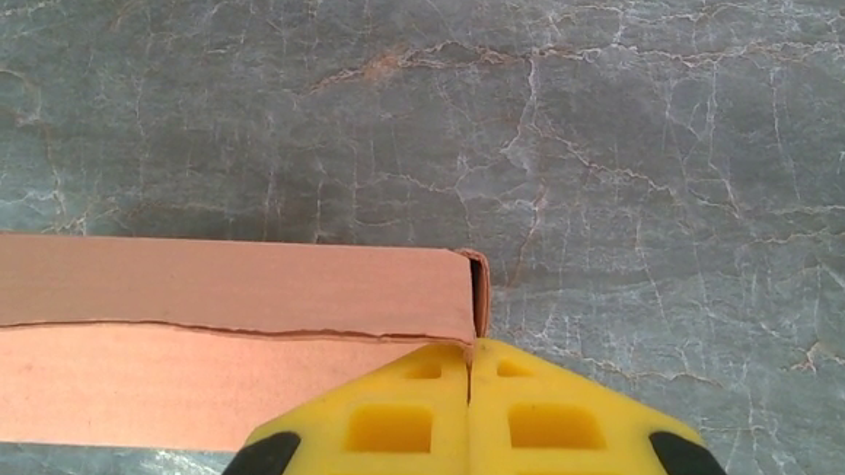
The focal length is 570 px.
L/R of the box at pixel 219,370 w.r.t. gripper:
left
